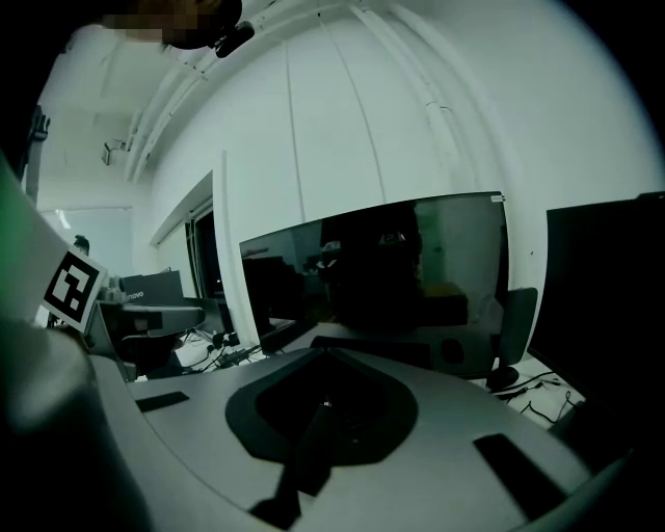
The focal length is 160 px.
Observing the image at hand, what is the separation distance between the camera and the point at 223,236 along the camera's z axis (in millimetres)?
740

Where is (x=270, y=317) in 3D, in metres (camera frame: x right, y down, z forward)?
(-0.167, 0.135, 0.412)

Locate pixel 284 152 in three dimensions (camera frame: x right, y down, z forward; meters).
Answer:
(-0.201, -0.506, 0.572)

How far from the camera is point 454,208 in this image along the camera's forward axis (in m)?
0.21

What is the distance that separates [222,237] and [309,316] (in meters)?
0.72

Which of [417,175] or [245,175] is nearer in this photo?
[417,175]

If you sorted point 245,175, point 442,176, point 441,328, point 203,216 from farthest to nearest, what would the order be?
point 203,216, point 245,175, point 442,176, point 441,328

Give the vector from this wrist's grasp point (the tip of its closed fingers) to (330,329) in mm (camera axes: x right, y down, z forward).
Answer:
(8, 84, 233)

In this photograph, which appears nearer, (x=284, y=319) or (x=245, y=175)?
(x=284, y=319)

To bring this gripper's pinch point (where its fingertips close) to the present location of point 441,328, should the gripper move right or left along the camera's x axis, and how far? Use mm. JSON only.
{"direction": "right", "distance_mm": 213}

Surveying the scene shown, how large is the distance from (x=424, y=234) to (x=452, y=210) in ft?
0.21

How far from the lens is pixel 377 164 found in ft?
1.51

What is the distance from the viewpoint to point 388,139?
431 millimetres

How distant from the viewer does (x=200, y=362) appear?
1.727 ft

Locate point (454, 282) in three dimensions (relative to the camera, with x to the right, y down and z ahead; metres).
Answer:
(0.214, 0.022, 0.230)

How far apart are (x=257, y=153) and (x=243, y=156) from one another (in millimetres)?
105

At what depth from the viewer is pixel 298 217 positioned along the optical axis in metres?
0.59

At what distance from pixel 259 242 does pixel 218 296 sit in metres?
1.32

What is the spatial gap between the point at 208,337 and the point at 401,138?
4.500 ft

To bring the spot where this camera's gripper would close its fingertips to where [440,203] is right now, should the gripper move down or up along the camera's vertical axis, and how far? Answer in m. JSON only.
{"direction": "up", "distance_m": 0.164}

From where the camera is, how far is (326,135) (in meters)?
0.50

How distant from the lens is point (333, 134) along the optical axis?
1.614ft

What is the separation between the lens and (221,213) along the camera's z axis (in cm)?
73.0

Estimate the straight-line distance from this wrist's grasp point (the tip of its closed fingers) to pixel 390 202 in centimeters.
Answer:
49.2

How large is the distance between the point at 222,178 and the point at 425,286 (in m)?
1.06

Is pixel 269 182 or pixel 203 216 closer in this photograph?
pixel 269 182

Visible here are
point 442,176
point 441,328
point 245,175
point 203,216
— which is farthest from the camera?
point 203,216
